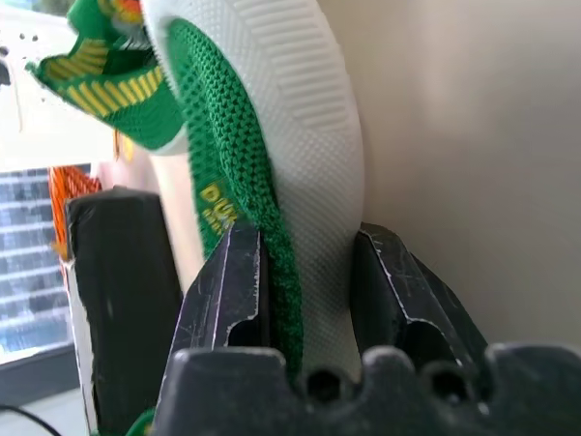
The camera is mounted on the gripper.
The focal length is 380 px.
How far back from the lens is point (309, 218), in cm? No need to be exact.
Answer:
8 cm
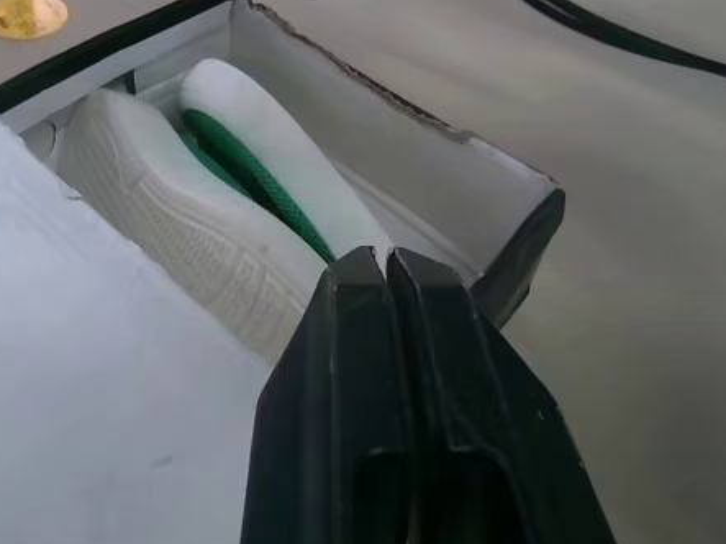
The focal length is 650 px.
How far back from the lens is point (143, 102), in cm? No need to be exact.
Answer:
21 cm
